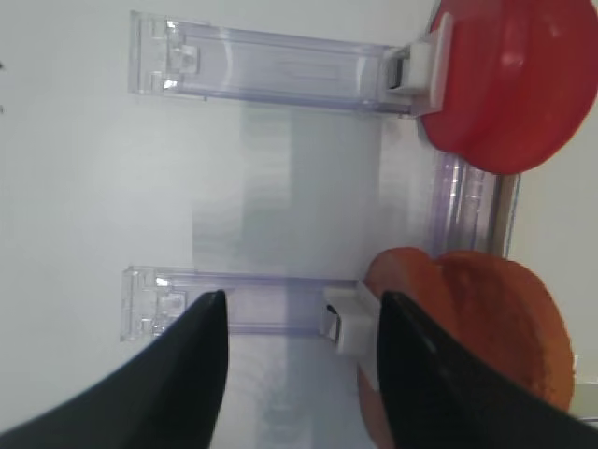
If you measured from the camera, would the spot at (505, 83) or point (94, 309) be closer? spot at (505, 83)
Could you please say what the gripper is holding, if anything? The gripper doesn't appear to be holding anything, as its two dark fingers are apart with a gap between them.
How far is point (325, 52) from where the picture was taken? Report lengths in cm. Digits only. 23.9
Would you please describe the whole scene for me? Two clear plastic strips lie across a pale surface, each with a white block at its right end. A red rounded piece sits beside the upper block, and an orange-brown rounded piece sits beside the lower one. Two dark, blurry gripper fingers reach in from the bottom edge.
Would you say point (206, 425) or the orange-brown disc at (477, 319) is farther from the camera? orange-brown disc at (477, 319)
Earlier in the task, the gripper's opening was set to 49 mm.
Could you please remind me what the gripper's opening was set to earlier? 49 mm
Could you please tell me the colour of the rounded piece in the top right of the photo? Bright red
